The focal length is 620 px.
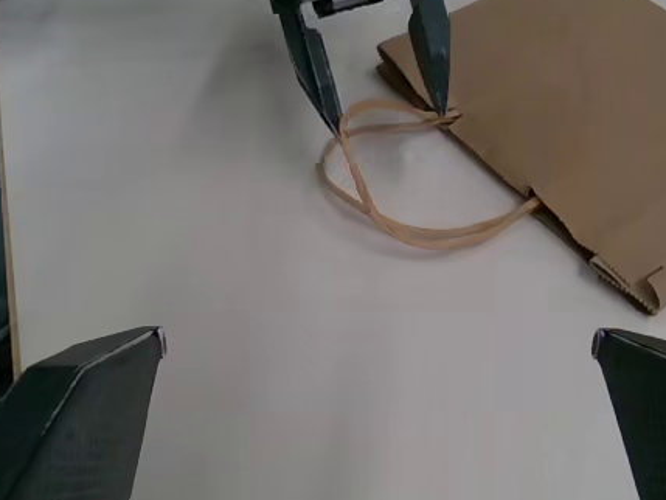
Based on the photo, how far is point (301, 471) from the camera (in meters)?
0.218

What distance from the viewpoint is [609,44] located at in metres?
0.345

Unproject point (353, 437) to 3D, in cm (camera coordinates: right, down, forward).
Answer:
(0.8, 7.1, 22.8)

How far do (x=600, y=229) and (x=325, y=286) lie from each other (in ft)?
0.422

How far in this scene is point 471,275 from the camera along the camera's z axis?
27.4 cm

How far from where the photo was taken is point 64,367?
0.073m

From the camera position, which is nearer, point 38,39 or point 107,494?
point 107,494

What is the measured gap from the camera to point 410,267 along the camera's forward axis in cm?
27.6

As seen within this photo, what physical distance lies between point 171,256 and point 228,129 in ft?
0.259

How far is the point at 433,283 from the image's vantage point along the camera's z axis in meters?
0.272

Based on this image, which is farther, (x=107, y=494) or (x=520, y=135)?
(x=520, y=135)

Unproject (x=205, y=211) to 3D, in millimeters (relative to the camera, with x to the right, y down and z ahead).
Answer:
(-60, -18, 292)

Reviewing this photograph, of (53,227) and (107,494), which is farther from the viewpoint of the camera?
(53,227)

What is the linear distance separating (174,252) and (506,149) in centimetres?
17.0

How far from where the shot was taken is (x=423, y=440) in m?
0.229

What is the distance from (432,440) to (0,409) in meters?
0.187

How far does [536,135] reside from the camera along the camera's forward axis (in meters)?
0.314

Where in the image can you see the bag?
(627, 115)
